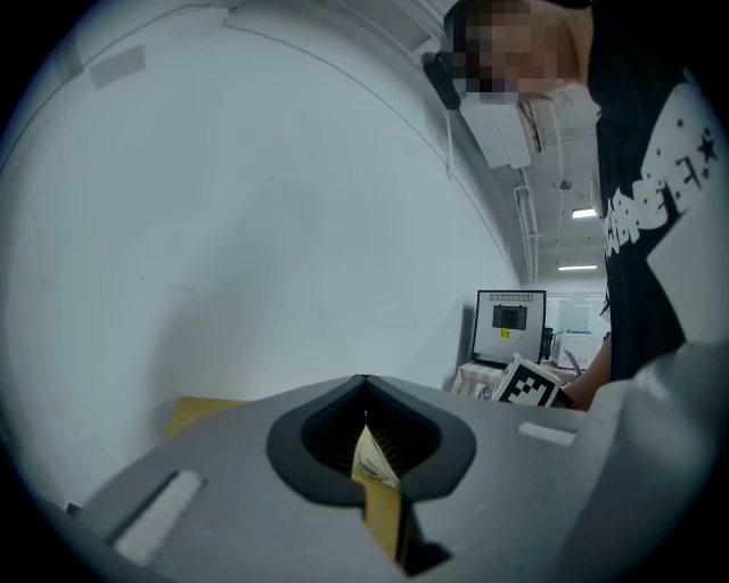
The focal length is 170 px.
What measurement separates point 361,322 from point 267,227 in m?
0.389

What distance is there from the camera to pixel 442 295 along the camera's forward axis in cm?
87.9

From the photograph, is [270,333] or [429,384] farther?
[429,384]

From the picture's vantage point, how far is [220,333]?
0.314 meters

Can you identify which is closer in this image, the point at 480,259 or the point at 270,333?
the point at 270,333

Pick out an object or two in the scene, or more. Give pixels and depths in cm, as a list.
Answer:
- monitor (508, 326): 80.9 cm

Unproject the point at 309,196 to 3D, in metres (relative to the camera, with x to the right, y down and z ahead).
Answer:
(-0.158, -0.270, 0.444)

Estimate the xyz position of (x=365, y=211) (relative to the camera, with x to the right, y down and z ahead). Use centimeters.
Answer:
(0.1, -27.6, 56.6)

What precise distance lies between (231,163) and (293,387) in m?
0.611

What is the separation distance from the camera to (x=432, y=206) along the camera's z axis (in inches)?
33.42

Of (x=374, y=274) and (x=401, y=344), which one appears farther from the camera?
(x=401, y=344)

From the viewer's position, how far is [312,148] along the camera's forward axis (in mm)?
442

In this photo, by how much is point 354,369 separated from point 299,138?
761 mm

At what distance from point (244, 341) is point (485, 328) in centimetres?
116.2

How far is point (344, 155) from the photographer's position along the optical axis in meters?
0.514

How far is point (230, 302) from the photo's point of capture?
0.330 metres

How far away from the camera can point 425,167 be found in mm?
843

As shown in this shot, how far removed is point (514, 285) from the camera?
3.136 meters
